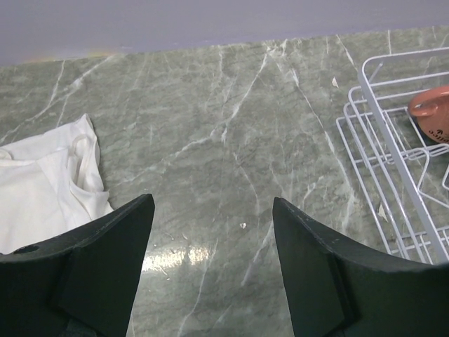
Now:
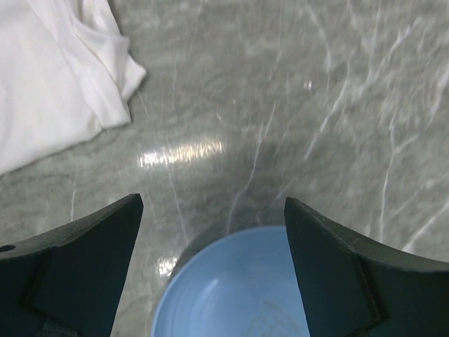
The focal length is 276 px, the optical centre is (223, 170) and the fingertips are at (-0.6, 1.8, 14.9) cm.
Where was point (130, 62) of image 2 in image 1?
[108, 207]
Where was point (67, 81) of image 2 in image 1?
[57, 222]
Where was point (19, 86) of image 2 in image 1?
[19, 225]
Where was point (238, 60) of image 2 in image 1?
[190, 206]
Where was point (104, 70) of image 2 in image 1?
[87, 215]
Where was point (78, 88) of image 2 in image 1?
[65, 227]
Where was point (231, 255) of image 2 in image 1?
out of view
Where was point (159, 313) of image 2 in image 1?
out of view
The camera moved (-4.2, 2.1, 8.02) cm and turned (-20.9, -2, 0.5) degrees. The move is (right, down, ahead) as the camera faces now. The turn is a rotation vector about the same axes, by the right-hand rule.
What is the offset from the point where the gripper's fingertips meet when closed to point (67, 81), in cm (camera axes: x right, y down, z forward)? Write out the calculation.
Match in image 1: (57, 222)
Lens distortion: small
With the camera's turn undone = (57, 222) rotated by (20.9, 2, -0.5) degrees = (70, 122)
Shift in y = 122 − 81 = 41 px
Pixels from centre = 122 − 170 = -48 px
Depth = (focal length × move down − pixels from centre × move ahead) ÷ shift = (276 × 2.1 − (-48) × 8.02) ÷ 41 = (579.6 − (-384.96)) ÷ 41 = 964.56 ÷ 41 = 23.5 cm
Right of the camera ≈ -13.5 cm
Down from the camera ≈ -7.6 cm
Offset = (right, down, depth) − fingertips = (-13.5, -7.6, 23.5) − (-0.6, 1.8, 14.9) = (-12.9, -9.4, 8.6) cm
If I closed now, would that point be between the fingertips? no
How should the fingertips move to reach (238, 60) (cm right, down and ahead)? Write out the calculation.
Match in image 1: (190, 206)
Lens distortion: small
With the camera's turn undone = (190, 206) rotated by (20.9, 2, -0.5) degrees = (199, 104)
Shift in y = 104 − 60 = 44 px
Pixels from centre = 104 − 170 = -66 px
Depth = (focal length × move down − pixels from centre × move ahead) ÷ shift = (276 × 2.1 − (-66) × 8.02) ÷ 44 = (579.6 − (-529.32)) ÷ 44 = 1108.92 ÷ 44 = 25.2 cm
Right of the camera = (x − centre x) × depth ÷ focal length = (238 − 223) × 25.2 ÷ 276 = 1.4 cm
Down from the camera = (y − centre y) × depth ÷ focal length = (60 − 170) × 25.2 ÷ 276 = -10.0 cm
Offset = (right, down, depth) − fingertips = (1.4, -10.0, 25.2) − (-0.6, 1.8, 14.9) = (2.0, -11.8, 10.3) cm
If I closed now, would that point be between the fingertips? no
